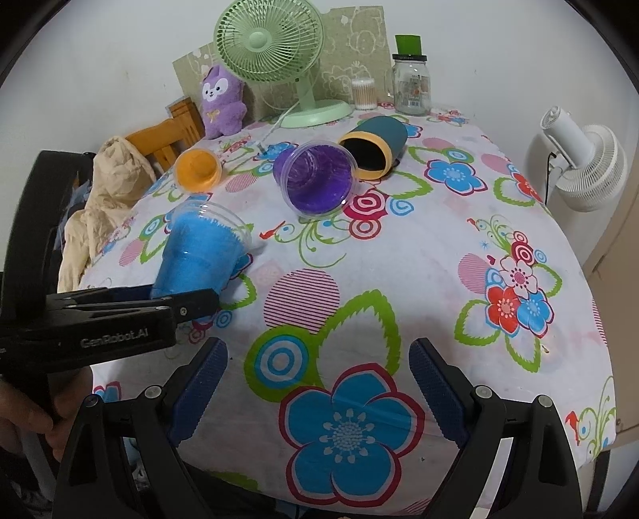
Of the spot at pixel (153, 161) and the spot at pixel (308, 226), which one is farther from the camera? spot at pixel (153, 161)
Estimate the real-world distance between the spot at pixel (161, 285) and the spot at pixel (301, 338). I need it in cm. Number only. 11.3
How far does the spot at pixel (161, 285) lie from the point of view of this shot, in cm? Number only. 15.9
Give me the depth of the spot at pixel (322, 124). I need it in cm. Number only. 43.4
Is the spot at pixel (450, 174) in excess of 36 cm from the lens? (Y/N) N
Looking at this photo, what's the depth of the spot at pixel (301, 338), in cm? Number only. 16.4
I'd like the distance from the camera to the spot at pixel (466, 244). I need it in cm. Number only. 18.5
